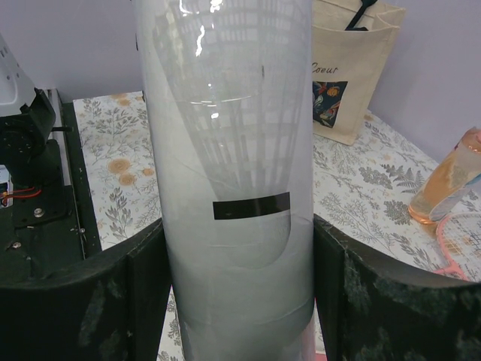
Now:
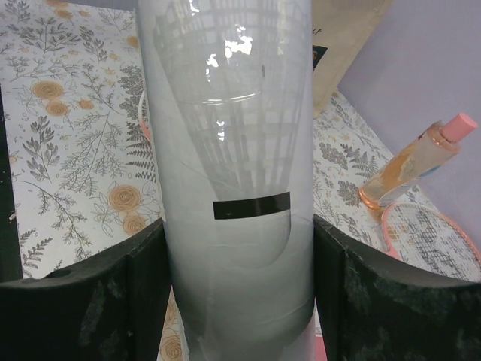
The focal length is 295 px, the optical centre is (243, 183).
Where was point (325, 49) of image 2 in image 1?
[346, 82]
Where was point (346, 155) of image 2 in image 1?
[389, 174]
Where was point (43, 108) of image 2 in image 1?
[117, 181]
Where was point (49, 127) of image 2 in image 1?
[122, 195]
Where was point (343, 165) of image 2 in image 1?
[387, 185]
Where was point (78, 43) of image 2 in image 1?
[137, 123]
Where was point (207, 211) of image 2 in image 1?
moved
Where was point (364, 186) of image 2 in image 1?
[412, 202]
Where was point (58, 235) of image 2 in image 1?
hidden
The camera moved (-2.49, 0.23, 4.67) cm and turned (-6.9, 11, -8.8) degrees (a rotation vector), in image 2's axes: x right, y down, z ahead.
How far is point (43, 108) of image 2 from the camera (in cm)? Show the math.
Same point in image 1: (117, 181)
Lens distortion: small
Without the rotation = (117, 181) rotated by (6.9, -11, 8.8) degrees = (46, 117)
Shift in y = 117 - 108 = 9 px, too small to triangulate
Estimated depth ≈ 40.9 cm
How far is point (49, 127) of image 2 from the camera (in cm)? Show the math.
Same point in image 1: (122, 195)
Lens distortion: small
Without the rotation = (122, 195) rotated by (6.9, -11, 8.8) degrees = (51, 133)
Shift in y = 133 - 127 = 6 px, too small to triangulate
Estimated depth ≈ 39.5 cm
